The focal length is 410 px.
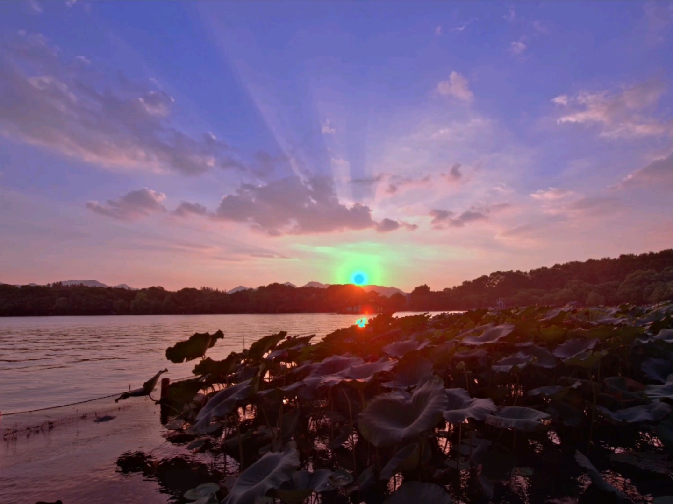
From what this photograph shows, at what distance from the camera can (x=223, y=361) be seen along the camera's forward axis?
4366 millimetres

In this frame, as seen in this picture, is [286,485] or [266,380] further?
[266,380]

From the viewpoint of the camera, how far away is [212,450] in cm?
496

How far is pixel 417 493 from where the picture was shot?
7.67 feet

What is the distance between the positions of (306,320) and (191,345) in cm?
5961

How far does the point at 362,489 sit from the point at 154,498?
1.94 m

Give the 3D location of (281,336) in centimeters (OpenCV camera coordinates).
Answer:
(-70, 110, 537)

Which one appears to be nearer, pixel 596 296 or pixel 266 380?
pixel 266 380

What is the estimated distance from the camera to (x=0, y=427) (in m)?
6.58

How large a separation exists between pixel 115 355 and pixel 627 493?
20.6m

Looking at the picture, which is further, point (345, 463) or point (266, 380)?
point (266, 380)

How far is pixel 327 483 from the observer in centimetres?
268

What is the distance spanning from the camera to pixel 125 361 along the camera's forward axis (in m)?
17.2

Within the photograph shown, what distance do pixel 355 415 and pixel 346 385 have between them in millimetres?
609

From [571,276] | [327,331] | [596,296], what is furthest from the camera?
[571,276]

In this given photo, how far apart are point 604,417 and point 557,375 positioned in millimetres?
586

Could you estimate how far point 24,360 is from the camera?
18.2m

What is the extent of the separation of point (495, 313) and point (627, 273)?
5646 centimetres

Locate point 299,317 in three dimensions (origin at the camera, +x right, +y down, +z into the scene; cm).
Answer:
(-691, 1255, 7906)

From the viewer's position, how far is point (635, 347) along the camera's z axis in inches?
200

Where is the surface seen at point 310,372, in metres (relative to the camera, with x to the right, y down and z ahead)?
(-0.25, 1.21, 4.13)

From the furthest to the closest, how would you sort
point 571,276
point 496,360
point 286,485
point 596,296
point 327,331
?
point 571,276
point 596,296
point 327,331
point 496,360
point 286,485

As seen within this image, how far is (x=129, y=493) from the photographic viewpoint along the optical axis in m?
4.04
